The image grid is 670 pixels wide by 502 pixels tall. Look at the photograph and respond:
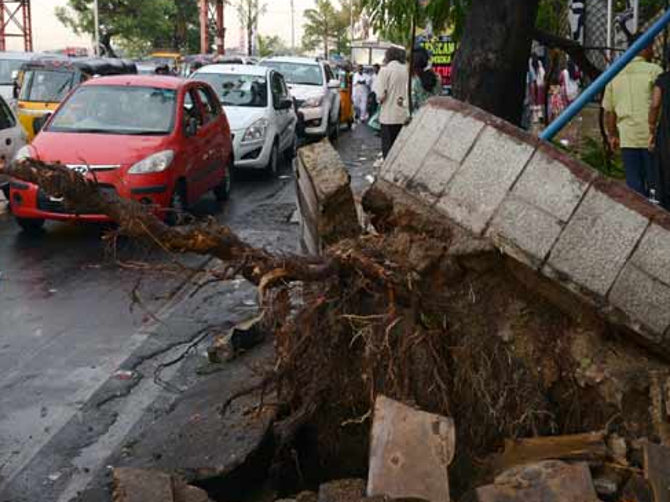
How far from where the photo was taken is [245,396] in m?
5.08

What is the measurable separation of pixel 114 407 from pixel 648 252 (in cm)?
337

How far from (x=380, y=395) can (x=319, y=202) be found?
968mm

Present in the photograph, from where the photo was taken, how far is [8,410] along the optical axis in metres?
5.94

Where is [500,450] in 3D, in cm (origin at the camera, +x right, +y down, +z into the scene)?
(65, 78, 393)

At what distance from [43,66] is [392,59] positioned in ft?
24.8

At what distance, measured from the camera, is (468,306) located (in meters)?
4.04

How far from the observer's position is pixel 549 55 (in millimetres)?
16921

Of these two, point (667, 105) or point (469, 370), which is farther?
point (667, 105)

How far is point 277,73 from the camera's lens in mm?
18289

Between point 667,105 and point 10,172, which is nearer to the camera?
point 10,172

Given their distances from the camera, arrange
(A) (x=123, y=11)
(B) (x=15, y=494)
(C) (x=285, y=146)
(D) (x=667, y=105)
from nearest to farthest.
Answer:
(B) (x=15, y=494)
(D) (x=667, y=105)
(C) (x=285, y=146)
(A) (x=123, y=11)

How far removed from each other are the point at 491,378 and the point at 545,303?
375 mm

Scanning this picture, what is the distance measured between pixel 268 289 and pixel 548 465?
136cm

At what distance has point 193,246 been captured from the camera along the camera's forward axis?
12.8ft

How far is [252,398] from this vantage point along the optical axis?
4.97 metres

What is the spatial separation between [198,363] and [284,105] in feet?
36.8

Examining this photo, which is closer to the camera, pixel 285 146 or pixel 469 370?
pixel 469 370

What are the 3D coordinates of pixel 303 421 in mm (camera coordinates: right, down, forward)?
(-131, 723, 4307)

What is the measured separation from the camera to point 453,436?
3477 mm

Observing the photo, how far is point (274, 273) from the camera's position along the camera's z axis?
3.93 metres

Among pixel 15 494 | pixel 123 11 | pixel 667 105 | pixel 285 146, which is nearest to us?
pixel 15 494

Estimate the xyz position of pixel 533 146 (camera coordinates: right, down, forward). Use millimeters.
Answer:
(784, -414, 3961)
